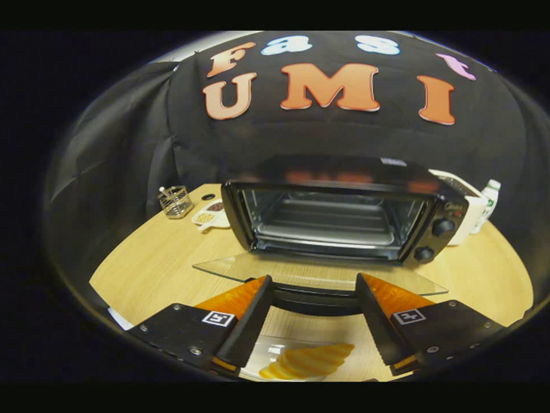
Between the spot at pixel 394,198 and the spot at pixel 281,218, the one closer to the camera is the spot at pixel 394,198.
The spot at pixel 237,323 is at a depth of 80 mm.
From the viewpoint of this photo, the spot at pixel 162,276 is 348 mm away.
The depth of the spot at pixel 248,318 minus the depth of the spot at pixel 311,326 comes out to -143 mm.
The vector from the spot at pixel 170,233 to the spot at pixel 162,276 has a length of 185 mm.
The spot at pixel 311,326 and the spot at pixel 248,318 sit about 210 mm from each other.
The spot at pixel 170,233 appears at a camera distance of 502 mm.
